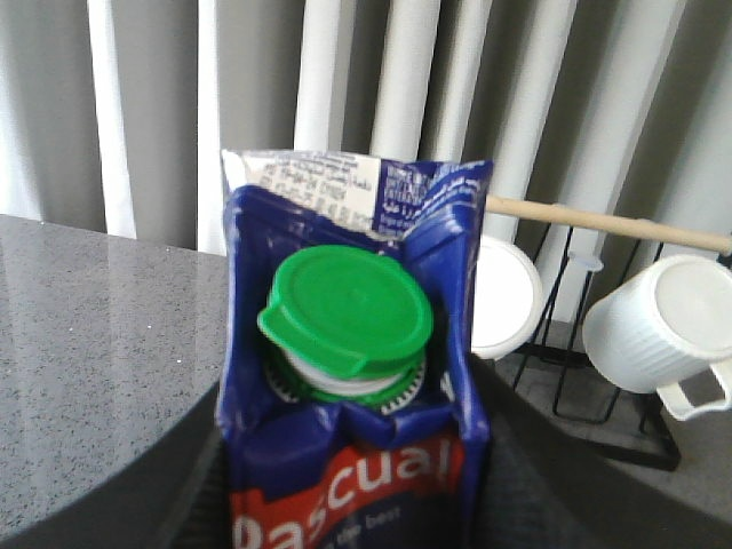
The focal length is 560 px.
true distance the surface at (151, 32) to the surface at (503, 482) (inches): 23.8
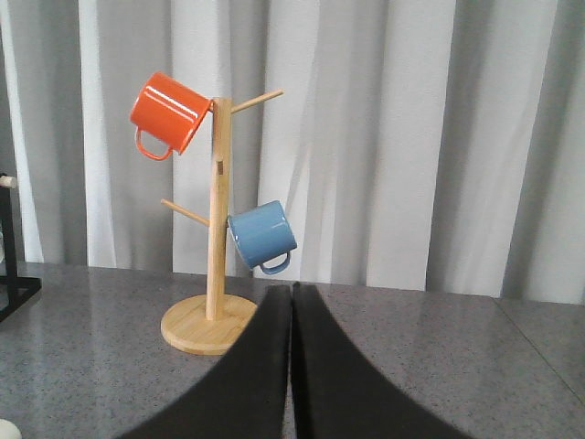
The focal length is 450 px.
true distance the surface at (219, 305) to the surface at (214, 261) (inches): 2.4
